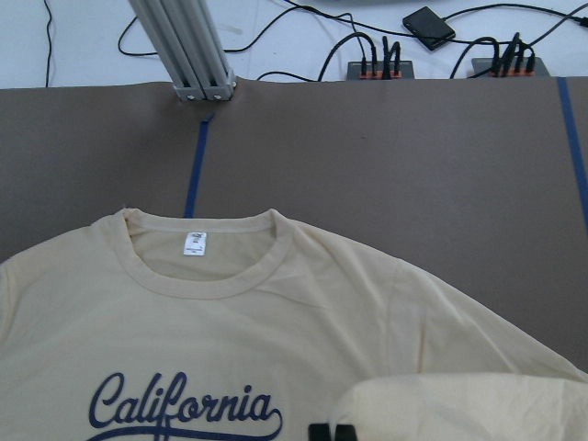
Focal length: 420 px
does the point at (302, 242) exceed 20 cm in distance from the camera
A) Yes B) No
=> A) Yes
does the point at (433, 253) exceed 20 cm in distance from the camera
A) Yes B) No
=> A) Yes
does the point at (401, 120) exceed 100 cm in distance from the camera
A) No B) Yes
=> A) No
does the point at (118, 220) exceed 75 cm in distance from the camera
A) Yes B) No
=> B) No
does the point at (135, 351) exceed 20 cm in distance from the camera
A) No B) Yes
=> B) Yes
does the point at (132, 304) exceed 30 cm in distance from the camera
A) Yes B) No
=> A) Yes
